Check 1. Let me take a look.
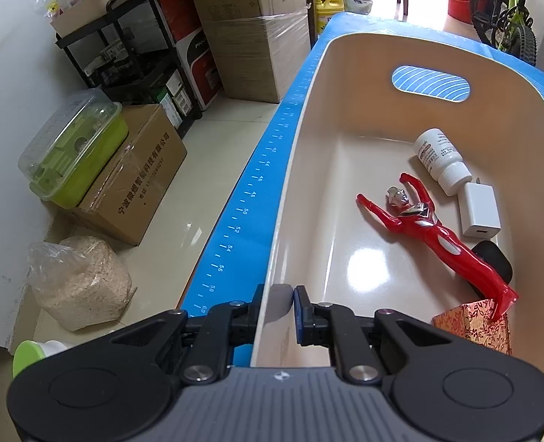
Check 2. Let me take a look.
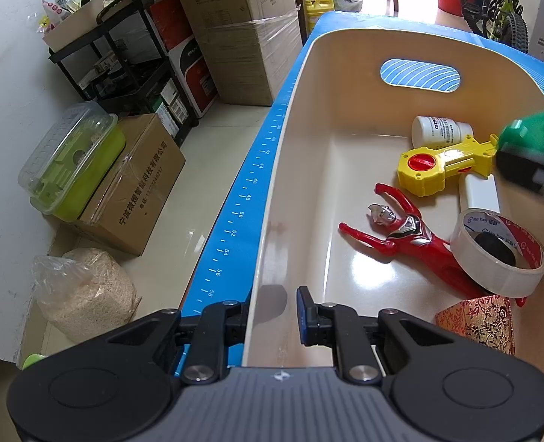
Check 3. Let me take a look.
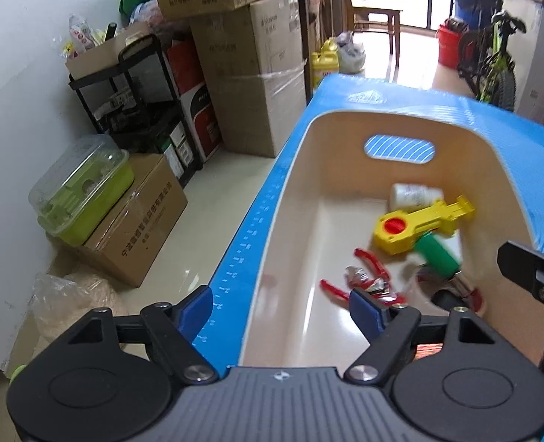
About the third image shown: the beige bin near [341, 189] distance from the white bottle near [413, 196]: 9 centimetres.
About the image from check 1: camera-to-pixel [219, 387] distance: 5 centimetres.
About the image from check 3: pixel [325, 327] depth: 25 centimetres.
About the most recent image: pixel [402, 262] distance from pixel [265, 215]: 17 centimetres.
